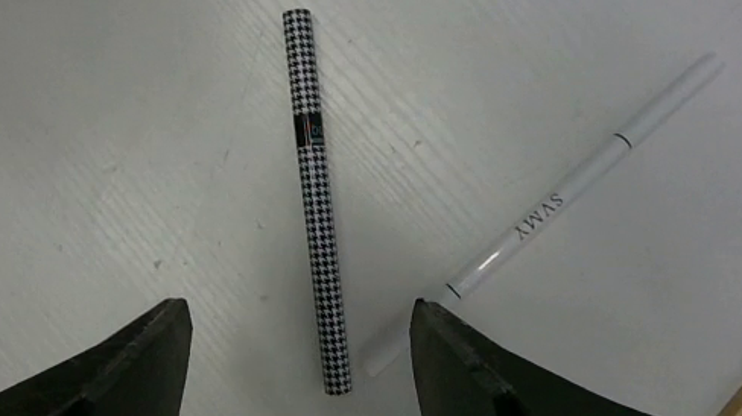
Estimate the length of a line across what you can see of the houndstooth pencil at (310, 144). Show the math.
True size ≈ 12.8 cm
Endpoints: (295, 9), (338, 394)
Size in pixels = √((338 − 295)² + (394 − 9)²) = 387 px
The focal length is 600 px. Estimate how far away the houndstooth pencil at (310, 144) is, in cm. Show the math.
Distance from the camera = focal length × true size / size in pixels = 600 × 12.8 / 387 = 19.8 cm
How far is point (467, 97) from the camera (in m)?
0.198
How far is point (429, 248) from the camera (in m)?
0.201
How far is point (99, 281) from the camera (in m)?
0.211
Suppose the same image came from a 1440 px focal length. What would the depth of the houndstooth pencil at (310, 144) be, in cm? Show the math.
Distance from the camera = focal length × true size / size in pixels = 1440 × 12.8 / 387 = 47.6 cm
